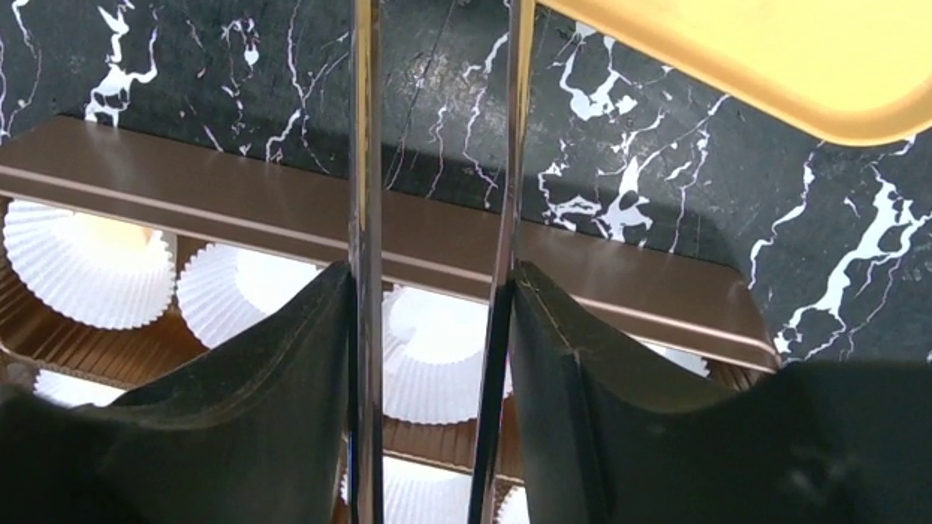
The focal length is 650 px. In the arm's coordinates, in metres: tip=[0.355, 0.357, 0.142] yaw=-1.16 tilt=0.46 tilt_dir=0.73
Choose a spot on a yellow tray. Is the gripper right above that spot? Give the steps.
Yellow tray: at (845, 14)
Spot straight below the gripper: (478, 107)
Error right in the image ~ 0.126 m
Error up in the image ~ 0.040 m
Image right, in the arm's axes = (cos(yaw), sin(yaw)) = (cos(-1.16), sin(-1.16)) = (0.399, -0.917)
Image up, in the arm's axes = (-sin(yaw), cos(yaw)) = (0.917, 0.399)
Move = error right * image right + error up * image up = 0.126 * (0.399, -0.917) + 0.040 * (0.917, 0.399) = (0.087, -0.100) m
Target = tip + move = (0.355, 0.357) + (0.087, -0.100) = (0.442, 0.257) m
Length of the move = sqrt(0.087**2 + (-0.100)**2) = 0.133 m
Lined up (within 0.02 m)? 0.133 >= 0.02, so no
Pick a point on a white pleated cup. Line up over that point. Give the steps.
White pleated cup: at (92, 262)
Spot straight below the gripper: (478, 107)
Error right in the image ~ -0.162 m
Error up in the image ~ -0.066 m
Image right, in the arm's axes = (cos(yaw), sin(yaw)) = (cos(-1.16), sin(-1.16)) = (0.399, -0.917)
Image up, in the arm's axes = (-sin(yaw), cos(yaw)) = (0.917, 0.399)
Move = error right * image right + error up * image up = -0.162 * (0.399, -0.917) + (-0.066) * (0.917, 0.399) = (-0.125, 0.122) m
Target = tip + move = (0.355, 0.357) + (-0.125, 0.122) = (0.230, 0.479) m
Length of the move = sqrt((-0.125)**2 + 0.122**2) = 0.175 m
Lined up before the move (within 0.02 m)? 0.175 >= 0.02, so no
